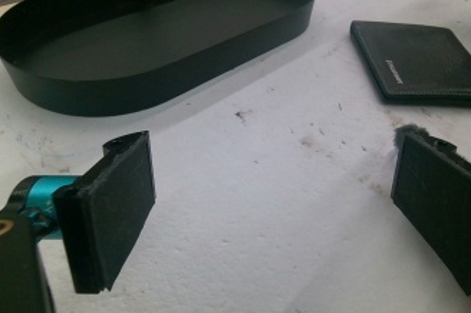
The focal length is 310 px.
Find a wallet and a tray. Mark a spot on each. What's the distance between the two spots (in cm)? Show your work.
Wallet: at (427, 62), depth ≈ 27.5 cm
Tray: at (157, 38), depth ≈ 28.4 cm
Offset across the image ≈ 24.4 cm
Depth offset = 28.4 - 27.5 = 0.9 cm
Distance = sqrt(offset across the image^2 + depth offset^2) = sqrt(24.4^2 + 0.9^2) = 24.4 cm
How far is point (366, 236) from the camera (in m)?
0.163
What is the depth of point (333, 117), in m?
0.230
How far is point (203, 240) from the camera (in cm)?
15.4
